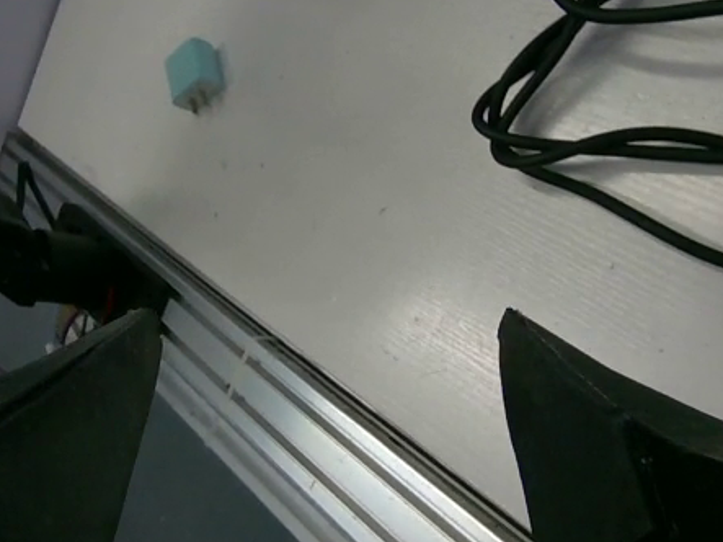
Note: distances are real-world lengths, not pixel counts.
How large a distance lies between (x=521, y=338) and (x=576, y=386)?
0.031 m

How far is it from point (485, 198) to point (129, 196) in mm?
363

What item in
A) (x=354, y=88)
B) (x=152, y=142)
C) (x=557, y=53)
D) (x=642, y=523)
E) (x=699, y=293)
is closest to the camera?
(x=642, y=523)

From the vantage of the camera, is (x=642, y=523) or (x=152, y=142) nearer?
(x=642, y=523)

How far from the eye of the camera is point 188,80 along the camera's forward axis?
1.656ft

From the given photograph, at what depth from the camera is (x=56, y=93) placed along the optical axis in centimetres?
70.1

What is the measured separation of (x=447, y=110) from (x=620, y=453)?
327 millimetres

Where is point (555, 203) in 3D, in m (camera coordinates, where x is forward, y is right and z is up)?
(0.338, 0.102, 0.036)

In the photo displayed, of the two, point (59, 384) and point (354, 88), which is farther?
point (354, 88)

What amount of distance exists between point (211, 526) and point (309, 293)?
18.5 cm

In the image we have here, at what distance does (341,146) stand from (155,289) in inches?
8.29

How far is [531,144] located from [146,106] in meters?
0.401

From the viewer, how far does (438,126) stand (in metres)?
0.388

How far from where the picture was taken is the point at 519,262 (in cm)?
34.7

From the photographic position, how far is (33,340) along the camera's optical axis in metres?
0.657

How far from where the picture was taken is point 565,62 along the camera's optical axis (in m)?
0.343

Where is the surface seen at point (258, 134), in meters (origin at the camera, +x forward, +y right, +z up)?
(0.486, -0.079, 0.105)

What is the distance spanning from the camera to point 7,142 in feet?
2.466

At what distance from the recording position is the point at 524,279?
0.344m

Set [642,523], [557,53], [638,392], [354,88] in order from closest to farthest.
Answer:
[642,523] → [638,392] → [557,53] → [354,88]

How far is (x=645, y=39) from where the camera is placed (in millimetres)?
318

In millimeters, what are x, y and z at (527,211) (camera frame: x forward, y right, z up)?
(347, 90, 32)

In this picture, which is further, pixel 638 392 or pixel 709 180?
pixel 709 180
